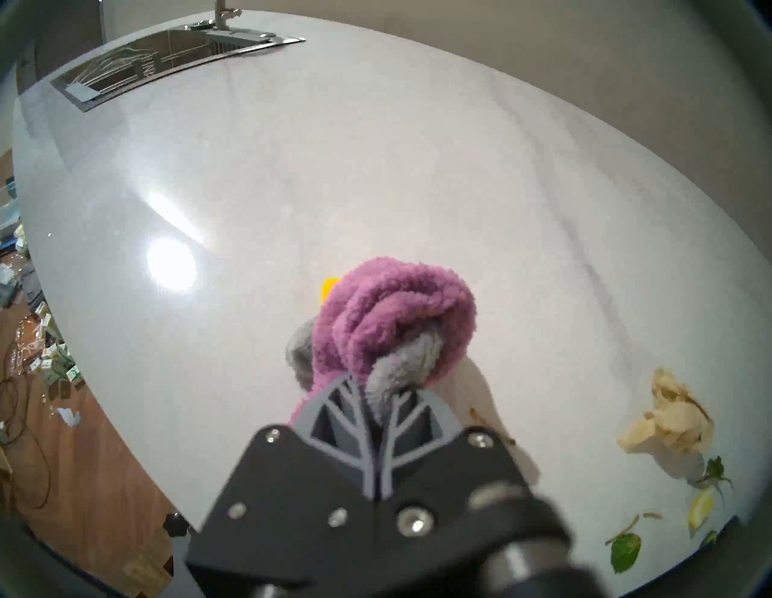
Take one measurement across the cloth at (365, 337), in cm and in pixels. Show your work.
True span ≈ 4.4 cm
Endpoints: (331, 290), (403, 388)
Span in the image = √((403 - 331)² + (388 - 290)²) = 122 px
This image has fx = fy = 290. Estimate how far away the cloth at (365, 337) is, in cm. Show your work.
Distance from the camera = focal length · true span / span in the image = 290 · 4.4 / 122 = 10.5 cm
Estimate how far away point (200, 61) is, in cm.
40.2
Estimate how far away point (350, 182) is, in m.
0.244
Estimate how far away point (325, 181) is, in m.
0.240
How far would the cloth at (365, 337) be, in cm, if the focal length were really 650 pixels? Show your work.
Distance from the camera = focal length · true span / span in the image = 650 · 4.4 / 122 = 23.4 cm
